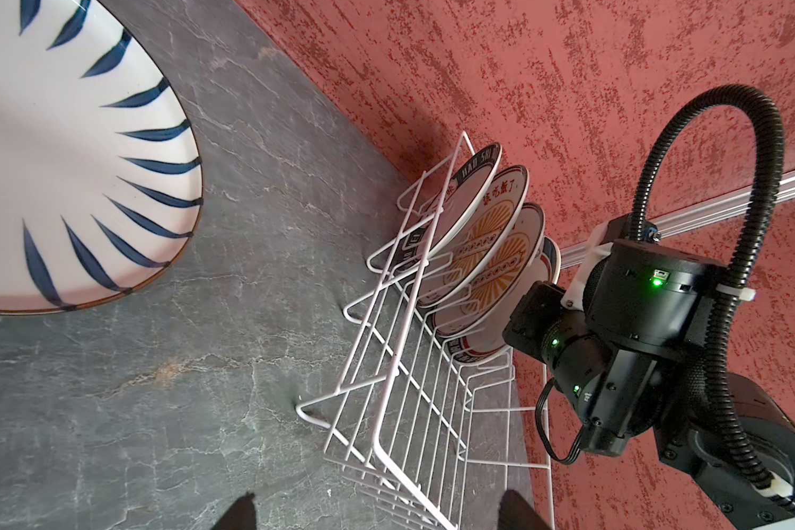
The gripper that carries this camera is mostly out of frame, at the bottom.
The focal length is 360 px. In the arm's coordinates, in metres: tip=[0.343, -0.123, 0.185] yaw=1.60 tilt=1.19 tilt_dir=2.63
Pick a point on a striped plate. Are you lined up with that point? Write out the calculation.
Striped plate: pixel (11, 157)
Spot straight below the gripper: (115, 507)
Gap right in the image ~ -0.093 m
Gap up in the image ~ 0.155 m
Image right, in the arm's axes = (cos(yaw), sin(yaw)) = (cos(1.60), sin(1.60)) = (-0.029, 1.000)
Image up, in the arm's axes = (-sin(yaw), cos(yaw)) = (-1.000, -0.029)
Move = gap right * image right + gap up * image up = -0.093 * (-0.029, 1.000) + 0.155 * (-1.000, -0.029) = (-0.152, -0.097) m
Target = tip + move = (0.343, -0.123) + (-0.152, -0.097) = (0.191, -0.220) m
Length of the move = sqrt((-0.152)**2 + (-0.097)**2) = 0.180 m
Lined up (within 0.02 m)? 0.180 >= 0.02, so no
